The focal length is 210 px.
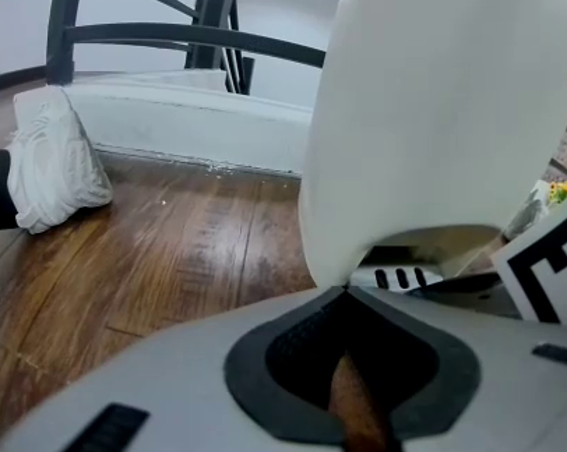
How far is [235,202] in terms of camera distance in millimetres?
284

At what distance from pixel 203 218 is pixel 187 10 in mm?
1187

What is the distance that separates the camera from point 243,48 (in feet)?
0.970

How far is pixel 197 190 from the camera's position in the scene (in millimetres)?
292

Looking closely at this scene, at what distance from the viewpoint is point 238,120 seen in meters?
0.315

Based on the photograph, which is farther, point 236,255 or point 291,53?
point 291,53

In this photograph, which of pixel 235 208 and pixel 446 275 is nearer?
pixel 446 275

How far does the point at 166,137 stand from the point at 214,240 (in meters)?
0.227

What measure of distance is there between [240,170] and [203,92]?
0.765 ft

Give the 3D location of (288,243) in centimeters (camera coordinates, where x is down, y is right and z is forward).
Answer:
(1.9, 0.5, 23.9)

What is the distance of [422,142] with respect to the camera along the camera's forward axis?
0.256 feet

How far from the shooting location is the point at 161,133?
32.6cm

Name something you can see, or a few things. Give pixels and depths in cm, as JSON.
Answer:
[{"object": "pedal", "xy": [398, 279], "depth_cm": 18.9}]

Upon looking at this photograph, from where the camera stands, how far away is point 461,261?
0.579 feet

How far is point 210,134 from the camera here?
12.92 inches

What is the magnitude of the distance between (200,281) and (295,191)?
0.631 ft

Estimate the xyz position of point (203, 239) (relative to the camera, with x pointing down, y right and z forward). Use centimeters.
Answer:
(1.5, -8.3, 22.7)

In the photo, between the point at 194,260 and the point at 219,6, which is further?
the point at 219,6
